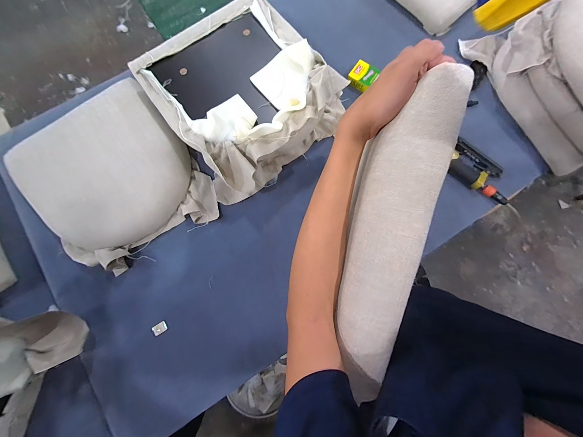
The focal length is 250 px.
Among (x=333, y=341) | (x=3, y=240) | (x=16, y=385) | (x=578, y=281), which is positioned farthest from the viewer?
(x=578, y=281)

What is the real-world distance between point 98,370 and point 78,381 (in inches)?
2.14

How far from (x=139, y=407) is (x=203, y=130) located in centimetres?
75.0

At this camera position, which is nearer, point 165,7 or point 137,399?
point 137,399

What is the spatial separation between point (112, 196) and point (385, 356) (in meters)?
0.78

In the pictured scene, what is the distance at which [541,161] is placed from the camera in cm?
77.2

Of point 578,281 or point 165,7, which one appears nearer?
point 578,281

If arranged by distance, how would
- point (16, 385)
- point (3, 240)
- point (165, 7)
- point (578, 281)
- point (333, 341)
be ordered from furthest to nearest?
point (165, 7) → point (578, 281) → point (3, 240) → point (16, 385) → point (333, 341)

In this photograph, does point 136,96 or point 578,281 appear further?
point 578,281

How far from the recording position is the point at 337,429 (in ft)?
0.72

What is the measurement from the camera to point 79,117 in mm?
709

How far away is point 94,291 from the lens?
695mm

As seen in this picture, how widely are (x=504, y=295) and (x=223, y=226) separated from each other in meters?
1.60

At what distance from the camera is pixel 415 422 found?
20.1cm

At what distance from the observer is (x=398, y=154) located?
0.853ft

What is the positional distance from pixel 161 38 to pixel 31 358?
2.09 m

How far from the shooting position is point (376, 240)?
0.27m

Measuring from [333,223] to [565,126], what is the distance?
0.85m

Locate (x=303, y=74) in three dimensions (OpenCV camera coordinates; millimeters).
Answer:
(33, -391, 668)

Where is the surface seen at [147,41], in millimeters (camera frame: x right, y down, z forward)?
(-1020, -1251, 1735)

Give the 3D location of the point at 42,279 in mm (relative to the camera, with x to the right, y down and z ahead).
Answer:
(-725, 178, 713)

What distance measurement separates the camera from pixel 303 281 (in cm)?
29.9

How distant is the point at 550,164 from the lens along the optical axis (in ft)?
2.41
